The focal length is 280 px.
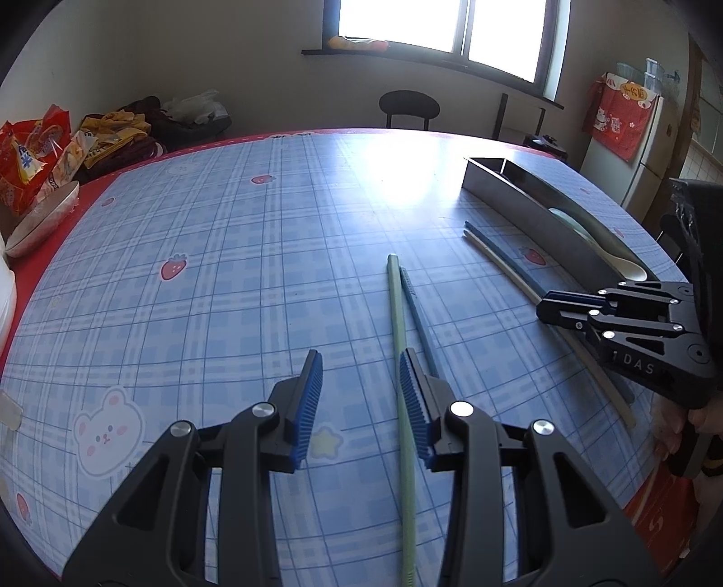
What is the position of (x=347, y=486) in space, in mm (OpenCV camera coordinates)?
(-6, 89, 102)

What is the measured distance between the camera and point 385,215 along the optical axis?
0.254m

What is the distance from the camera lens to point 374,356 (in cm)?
15.2

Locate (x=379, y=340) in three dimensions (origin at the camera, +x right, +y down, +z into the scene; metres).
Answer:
(0.010, 0.029, 0.160)

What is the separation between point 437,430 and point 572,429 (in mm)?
126

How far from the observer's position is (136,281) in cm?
17.6

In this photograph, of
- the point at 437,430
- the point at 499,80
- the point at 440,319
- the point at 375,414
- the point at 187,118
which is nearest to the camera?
the point at 437,430

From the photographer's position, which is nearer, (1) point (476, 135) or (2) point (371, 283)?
(2) point (371, 283)

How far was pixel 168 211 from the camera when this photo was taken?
0.247 metres

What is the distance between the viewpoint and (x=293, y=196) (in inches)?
10.67

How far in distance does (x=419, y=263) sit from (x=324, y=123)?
1.111 meters

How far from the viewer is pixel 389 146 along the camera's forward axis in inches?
16.12

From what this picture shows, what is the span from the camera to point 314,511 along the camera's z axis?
0.093m

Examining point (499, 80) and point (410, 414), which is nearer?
point (410, 414)

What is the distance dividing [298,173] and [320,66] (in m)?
0.952

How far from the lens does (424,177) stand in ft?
1.082

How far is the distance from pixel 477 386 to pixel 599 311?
9.9cm

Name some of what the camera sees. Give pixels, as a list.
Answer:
- green chopstick (400, 343)
